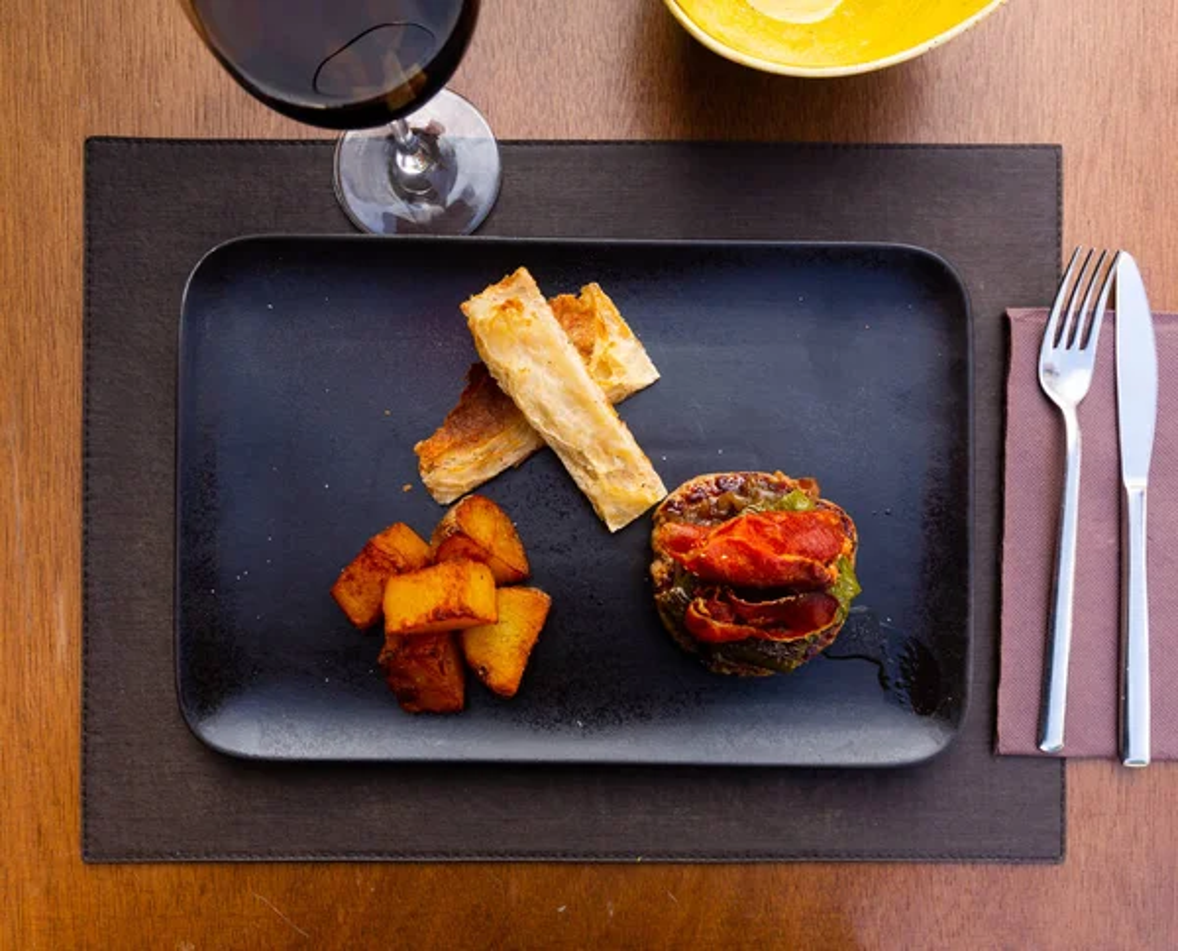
[INFO] the silver knife z distance from camera (centimetres): 69
[INFO] viewer distance to the brown placemat (centimetres): 69
[INFO] true distance the silver fork at 1067,393 to the black rectangular plate at 601,651 (centimetres): 23
[INFO] distance camera to the black rectangular plate (centimetres): 69
[INFO] the spot at 1106,358 camera depth (centimetres): 69
[INFO] camera depth of the silver fork (centimetres): 69
